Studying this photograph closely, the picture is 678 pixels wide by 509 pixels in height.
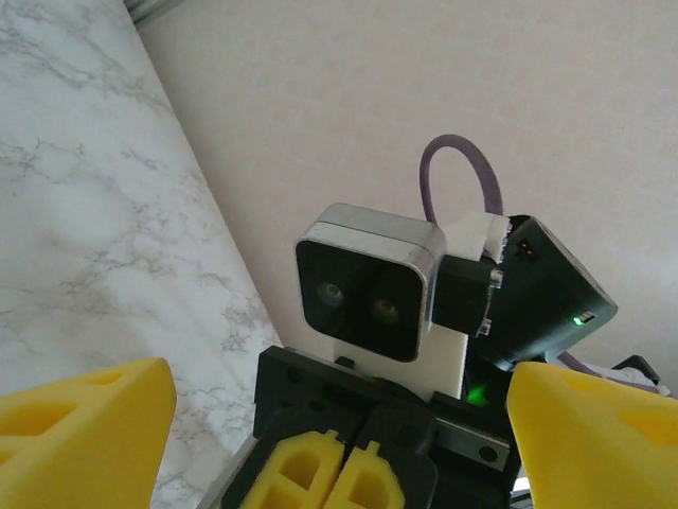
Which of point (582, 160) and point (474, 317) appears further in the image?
point (582, 160)

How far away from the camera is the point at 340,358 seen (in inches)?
6.56

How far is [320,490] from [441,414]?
5.4 cm

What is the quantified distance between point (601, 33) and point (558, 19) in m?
0.067

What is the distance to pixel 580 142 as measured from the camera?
65.2cm

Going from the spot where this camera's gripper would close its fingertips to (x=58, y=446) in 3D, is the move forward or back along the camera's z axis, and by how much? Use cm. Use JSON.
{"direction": "back", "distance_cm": 3.6}

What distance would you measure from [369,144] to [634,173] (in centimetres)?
41.9

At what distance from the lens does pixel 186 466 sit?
14.29 inches

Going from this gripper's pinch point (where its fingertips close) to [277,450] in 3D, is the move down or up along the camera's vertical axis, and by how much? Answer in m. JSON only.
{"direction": "down", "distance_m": 0.030}

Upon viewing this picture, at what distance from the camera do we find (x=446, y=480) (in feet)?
0.481

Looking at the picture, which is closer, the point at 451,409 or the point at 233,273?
the point at 451,409

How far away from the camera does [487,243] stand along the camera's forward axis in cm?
13.2

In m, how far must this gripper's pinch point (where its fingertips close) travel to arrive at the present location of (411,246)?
0.043

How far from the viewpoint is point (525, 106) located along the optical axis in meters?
0.660

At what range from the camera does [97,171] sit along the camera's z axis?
1.408 ft

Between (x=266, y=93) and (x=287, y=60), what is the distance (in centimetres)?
6.6

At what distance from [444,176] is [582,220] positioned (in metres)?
0.230

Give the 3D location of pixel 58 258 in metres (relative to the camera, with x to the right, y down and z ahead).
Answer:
(-0.226, 0.004, 0.332)

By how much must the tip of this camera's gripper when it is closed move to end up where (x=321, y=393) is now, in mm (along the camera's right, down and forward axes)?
(-7, 22, 57)

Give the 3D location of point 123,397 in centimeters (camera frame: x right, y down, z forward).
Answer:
(-3.9, 2.6, 7.5)

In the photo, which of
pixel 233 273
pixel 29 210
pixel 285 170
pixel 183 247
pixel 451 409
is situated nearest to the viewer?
pixel 451 409

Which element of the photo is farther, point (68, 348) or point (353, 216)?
point (68, 348)

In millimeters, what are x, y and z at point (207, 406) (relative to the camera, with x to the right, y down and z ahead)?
(-135, 159, 428)

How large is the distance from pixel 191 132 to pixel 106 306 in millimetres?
467

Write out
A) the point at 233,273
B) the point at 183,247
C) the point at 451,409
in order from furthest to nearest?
1. the point at 233,273
2. the point at 183,247
3. the point at 451,409

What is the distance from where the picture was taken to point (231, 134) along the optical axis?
730mm

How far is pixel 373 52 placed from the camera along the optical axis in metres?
0.688
